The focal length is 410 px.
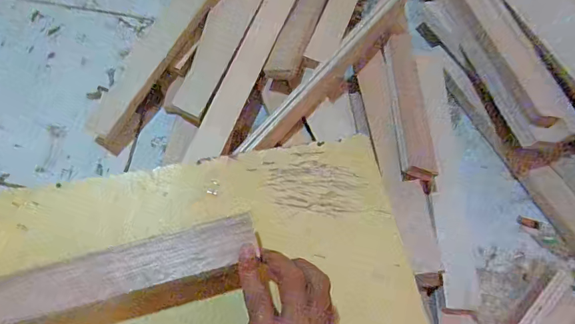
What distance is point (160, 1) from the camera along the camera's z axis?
63.3cm

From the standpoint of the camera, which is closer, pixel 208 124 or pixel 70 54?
pixel 208 124

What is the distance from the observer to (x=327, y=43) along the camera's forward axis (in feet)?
1.91

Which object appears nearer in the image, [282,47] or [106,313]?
[106,313]

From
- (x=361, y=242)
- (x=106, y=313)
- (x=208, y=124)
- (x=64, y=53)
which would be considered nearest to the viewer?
(x=106, y=313)

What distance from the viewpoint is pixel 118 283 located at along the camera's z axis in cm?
31.8

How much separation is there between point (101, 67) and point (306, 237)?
415mm

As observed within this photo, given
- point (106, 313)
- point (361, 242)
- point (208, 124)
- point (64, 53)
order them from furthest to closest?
1. point (64, 53)
2. point (208, 124)
3. point (361, 242)
4. point (106, 313)

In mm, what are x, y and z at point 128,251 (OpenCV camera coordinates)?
(-134, 75, 331)

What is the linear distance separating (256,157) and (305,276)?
14.2cm

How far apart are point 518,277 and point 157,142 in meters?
0.49

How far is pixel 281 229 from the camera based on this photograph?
389mm

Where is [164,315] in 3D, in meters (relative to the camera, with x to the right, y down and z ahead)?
(-0.108, 0.133, 0.346)

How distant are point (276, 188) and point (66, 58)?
0.42 m

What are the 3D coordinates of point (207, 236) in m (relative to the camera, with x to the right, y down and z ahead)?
(-0.069, 0.063, 0.340)

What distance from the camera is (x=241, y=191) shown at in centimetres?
39.7

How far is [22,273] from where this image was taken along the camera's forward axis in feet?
1.03

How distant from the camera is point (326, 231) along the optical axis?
1.290 feet

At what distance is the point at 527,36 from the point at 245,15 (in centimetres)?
38.5

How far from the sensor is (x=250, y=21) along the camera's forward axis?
571 mm

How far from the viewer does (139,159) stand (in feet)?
1.80

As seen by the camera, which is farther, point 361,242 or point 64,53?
point 64,53

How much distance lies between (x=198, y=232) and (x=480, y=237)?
38.5 cm
